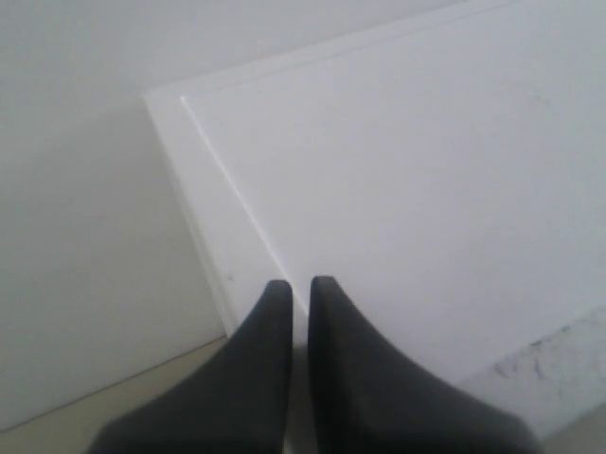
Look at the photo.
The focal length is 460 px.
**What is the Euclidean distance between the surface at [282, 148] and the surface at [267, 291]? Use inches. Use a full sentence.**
The surface at [267, 291] lies at a distance from the surface at [282, 148] of about 4.8 inches.

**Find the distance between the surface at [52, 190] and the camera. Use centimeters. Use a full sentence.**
The z-distance from the camera to the surface at [52, 190] is 27.1 centimeters.

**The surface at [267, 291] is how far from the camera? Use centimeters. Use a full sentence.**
The range from the camera to the surface at [267, 291] is 10.6 centimeters.

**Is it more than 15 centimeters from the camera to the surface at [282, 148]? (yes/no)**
Yes

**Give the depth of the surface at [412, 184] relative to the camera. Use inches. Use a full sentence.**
The surface at [412, 184] appears at a camera distance of 7.5 inches.

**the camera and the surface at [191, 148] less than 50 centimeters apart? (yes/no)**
Yes

